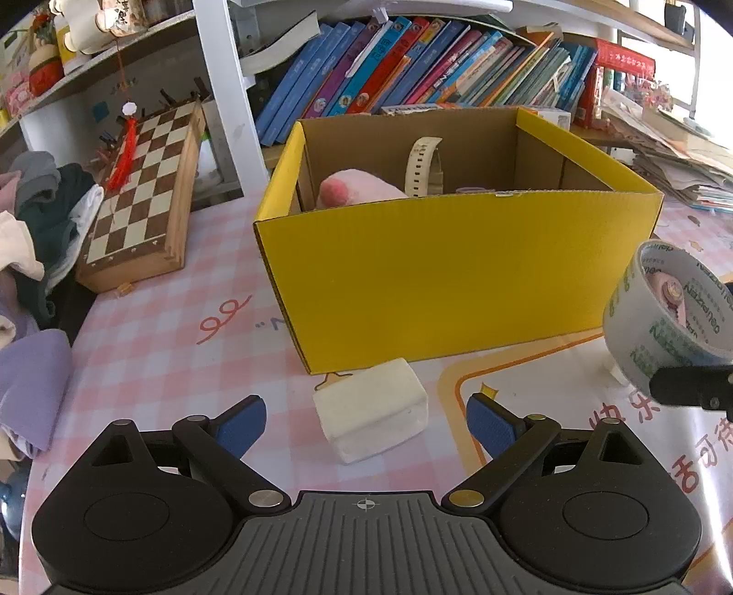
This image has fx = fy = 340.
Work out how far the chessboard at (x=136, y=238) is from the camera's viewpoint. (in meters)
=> 0.301 m.
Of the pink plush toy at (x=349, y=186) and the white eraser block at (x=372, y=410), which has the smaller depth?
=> The white eraser block is the nearer one.
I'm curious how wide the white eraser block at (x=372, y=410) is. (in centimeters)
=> 5.3 cm
